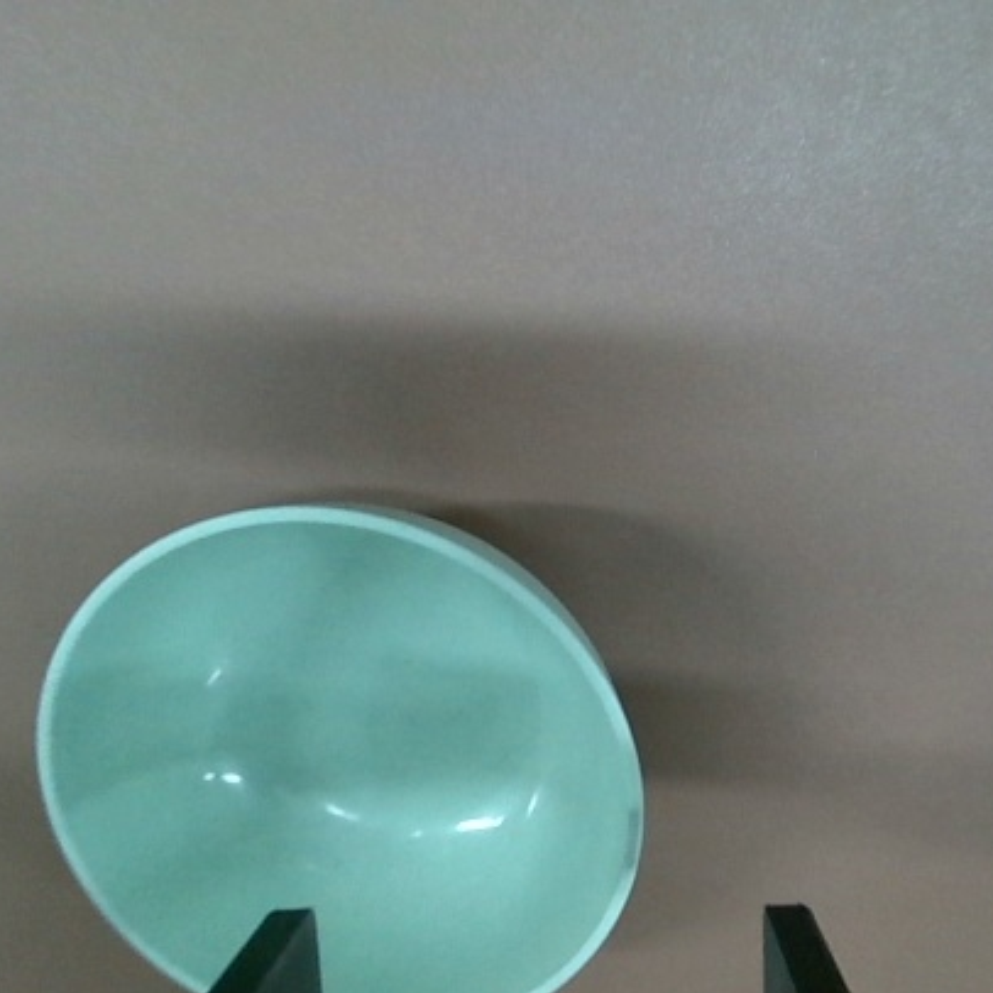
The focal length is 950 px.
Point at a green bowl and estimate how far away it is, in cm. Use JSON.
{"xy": [336, 710], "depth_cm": 25.1}
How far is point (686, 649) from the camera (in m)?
0.244
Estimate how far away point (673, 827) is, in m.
0.262
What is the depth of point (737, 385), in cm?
22.0
